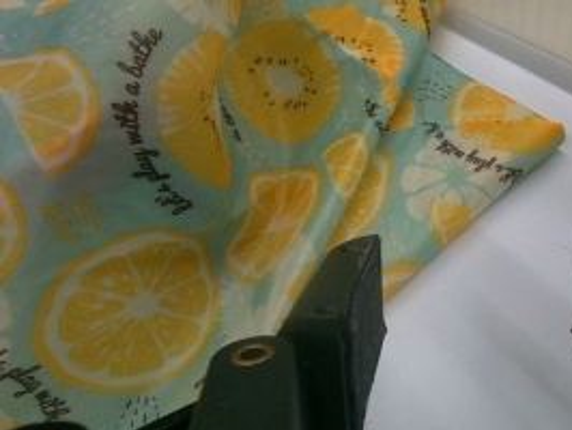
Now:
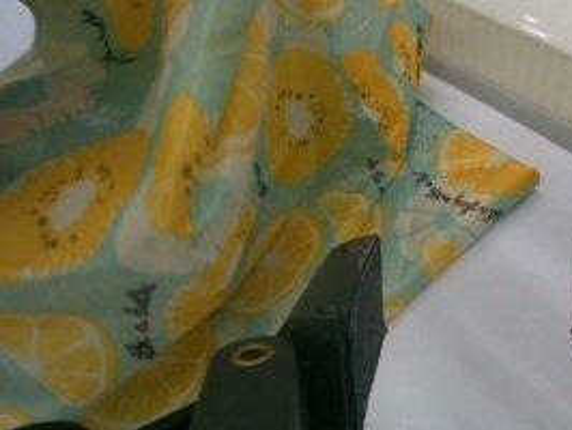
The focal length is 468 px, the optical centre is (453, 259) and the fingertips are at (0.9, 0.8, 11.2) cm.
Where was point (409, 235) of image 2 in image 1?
[417, 192]
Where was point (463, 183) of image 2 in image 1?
[478, 137]
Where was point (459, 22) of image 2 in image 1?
out of view
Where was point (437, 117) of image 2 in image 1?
[452, 67]
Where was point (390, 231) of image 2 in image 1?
[395, 186]
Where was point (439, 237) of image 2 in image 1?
[450, 197]
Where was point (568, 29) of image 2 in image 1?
out of view
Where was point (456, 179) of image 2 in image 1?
[471, 132]
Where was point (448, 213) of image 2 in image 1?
[460, 170]
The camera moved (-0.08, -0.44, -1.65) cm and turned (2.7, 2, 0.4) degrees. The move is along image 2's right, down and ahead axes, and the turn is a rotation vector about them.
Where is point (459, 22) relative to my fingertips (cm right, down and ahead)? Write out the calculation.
Same point in image 1: out of view, so can't triangulate
Estimated depth ≈ 21.3 cm
Right of the camera = (x - centre x) · depth / focal length = (459 - 453) · 21.3 / 468 = 0.3 cm
Down from the camera = (y - centre y) · depth / focal length = (22 - 259) · 21.3 / 468 = -10.8 cm
Offset = (right, down, depth) - fingertips = (0.3, -10.8, 21.3) - (0.9, 0.8, 11.2) = (-0.6, -11.6, 10.1) cm
Between the fingers? no
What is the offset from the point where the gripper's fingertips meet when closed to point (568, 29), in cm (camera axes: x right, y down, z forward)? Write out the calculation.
Same point in image 1: out of view, so can't triangulate
Estimated depth ≈ 24.6 cm
Right of the camera = (x - centre x) · depth / focal length = (568 - 453) · 24.6 / 468 = 6.0 cm
Down from the camera = (y - centre y) · depth / focal length = (29 - 259) · 24.6 / 468 = -12.1 cm
Offset = (right, down, depth) - fingertips = (6.0, -12.1, 24.6) - (0.9, 0.8, 11.2) = (5.1, -12.9, 13.4) cm
Between the fingers? no
